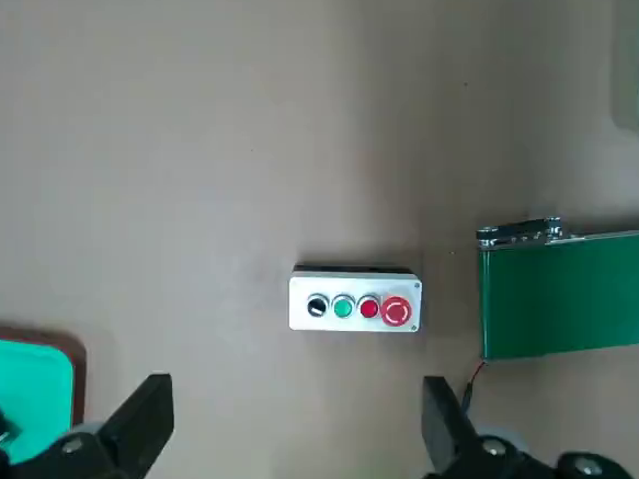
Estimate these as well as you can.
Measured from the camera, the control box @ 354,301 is 543 millimeters away.
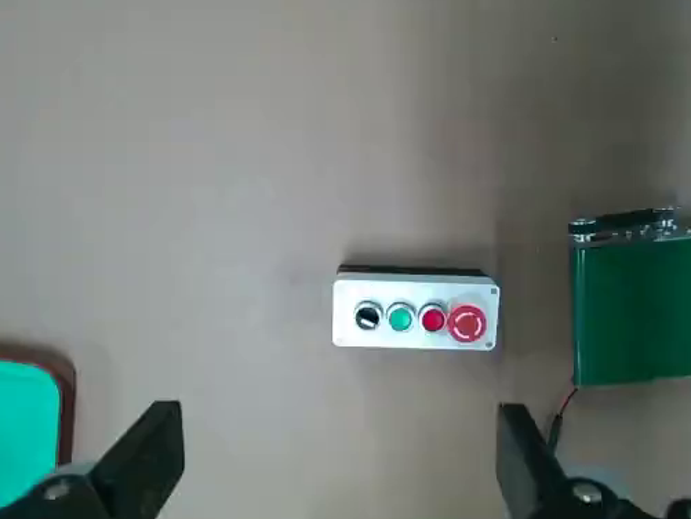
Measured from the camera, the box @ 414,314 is 543 millimeters away.
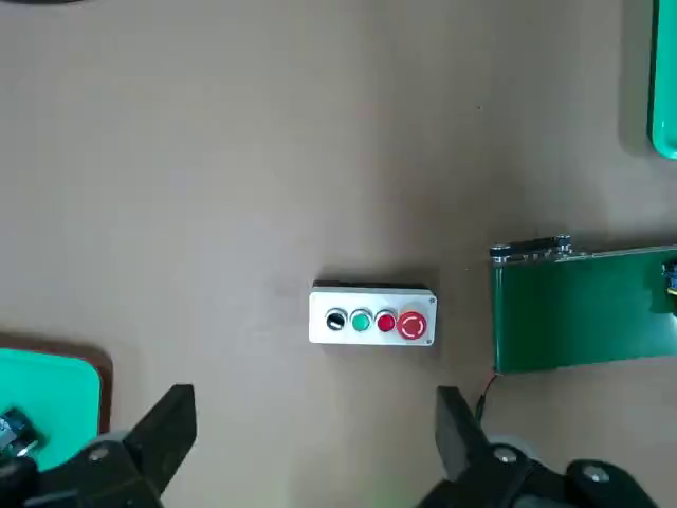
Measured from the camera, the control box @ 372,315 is 546 millimeters away.
